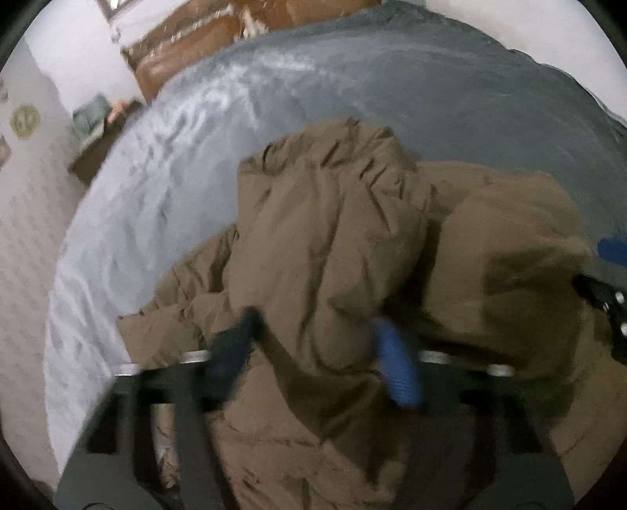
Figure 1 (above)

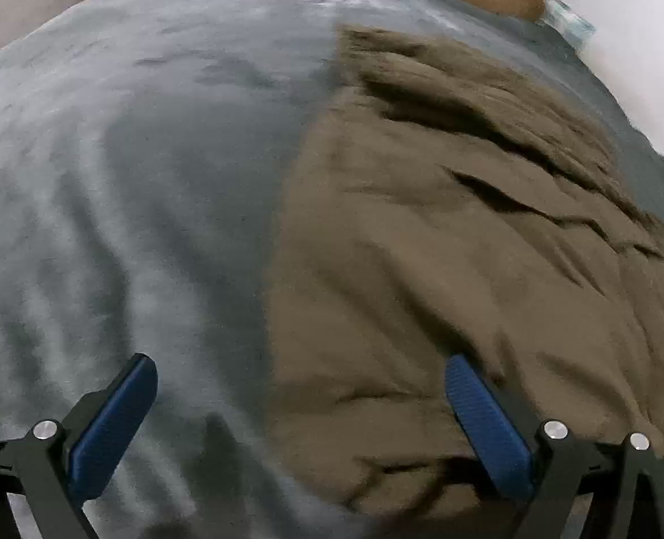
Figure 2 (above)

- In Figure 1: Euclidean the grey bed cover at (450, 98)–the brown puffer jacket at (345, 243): 45.4 cm
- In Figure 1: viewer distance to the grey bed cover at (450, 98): 35.1 cm
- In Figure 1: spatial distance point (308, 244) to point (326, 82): 54.4 cm
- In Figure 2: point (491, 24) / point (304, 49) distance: 136.3 cm
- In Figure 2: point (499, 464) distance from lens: 7.5 cm
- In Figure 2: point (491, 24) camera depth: 117.0 cm
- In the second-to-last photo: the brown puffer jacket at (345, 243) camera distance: 12.9 cm
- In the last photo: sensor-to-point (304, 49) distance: 38.8 cm
